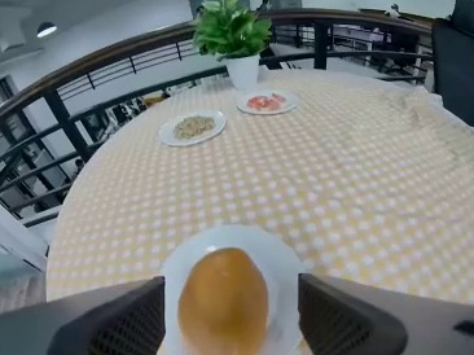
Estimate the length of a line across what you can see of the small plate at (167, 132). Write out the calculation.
Actual size: about 15.3 cm
Edges: (159, 137), (225, 119)
Size in the image = sqrt((225 - 159)^2 + (137 - 119)^2) = 68 px
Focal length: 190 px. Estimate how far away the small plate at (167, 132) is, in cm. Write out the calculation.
Distance = focal length * actual size / size in the image = 190 * 15.3 / 68 = 42.8 cm
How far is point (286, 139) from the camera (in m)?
0.353
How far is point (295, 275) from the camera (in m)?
0.175
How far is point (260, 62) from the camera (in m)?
0.853
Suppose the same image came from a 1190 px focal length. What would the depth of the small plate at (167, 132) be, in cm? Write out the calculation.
Distance = focal length * actual size / size in the image = 1190 * 15.3 / 68 = 267.8 cm
